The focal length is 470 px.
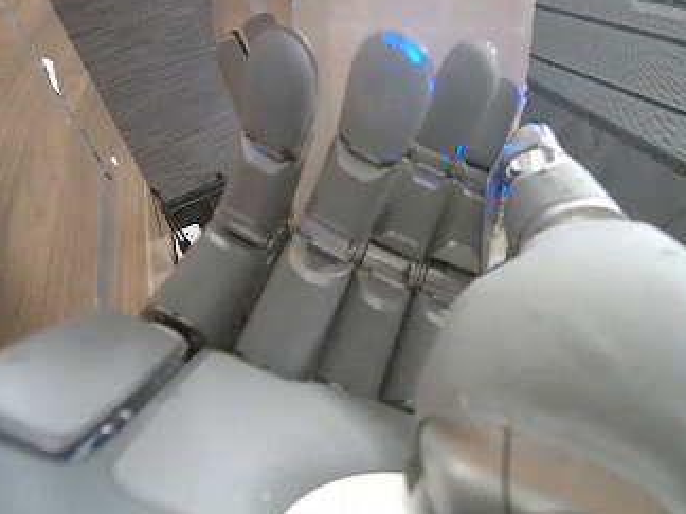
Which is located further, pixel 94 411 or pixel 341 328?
pixel 341 328

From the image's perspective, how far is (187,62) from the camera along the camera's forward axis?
5.930ft

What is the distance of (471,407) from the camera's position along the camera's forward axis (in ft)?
0.19

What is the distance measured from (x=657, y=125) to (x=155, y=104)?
168.8cm

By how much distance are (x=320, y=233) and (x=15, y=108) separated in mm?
412

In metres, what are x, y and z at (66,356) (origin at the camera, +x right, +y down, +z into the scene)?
(-0.039, 0.013, 0.070)

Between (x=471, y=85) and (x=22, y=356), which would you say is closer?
(x=22, y=356)

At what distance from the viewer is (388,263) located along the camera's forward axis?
107 mm

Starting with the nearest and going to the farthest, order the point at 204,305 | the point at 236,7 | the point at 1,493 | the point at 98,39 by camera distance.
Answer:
1. the point at 1,493
2. the point at 204,305
3. the point at 236,7
4. the point at 98,39

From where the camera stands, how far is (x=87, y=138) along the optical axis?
1.912 feet

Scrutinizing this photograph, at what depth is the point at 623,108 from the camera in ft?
4.73

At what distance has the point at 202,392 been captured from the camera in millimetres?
71

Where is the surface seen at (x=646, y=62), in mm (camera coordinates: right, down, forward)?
(892, -526, 1331)

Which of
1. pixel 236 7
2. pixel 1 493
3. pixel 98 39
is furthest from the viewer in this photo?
pixel 98 39

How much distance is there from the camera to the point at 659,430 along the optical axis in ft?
0.16

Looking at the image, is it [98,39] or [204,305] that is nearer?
[204,305]

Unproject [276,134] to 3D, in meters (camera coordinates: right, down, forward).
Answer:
(-0.013, -0.023, 0.098)

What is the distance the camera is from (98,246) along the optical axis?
1.524 feet

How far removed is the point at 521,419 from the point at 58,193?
1.484 ft

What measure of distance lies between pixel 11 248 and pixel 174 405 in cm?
29.9

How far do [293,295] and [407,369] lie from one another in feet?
0.10

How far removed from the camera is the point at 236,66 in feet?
0.89

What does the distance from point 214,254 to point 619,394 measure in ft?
0.26
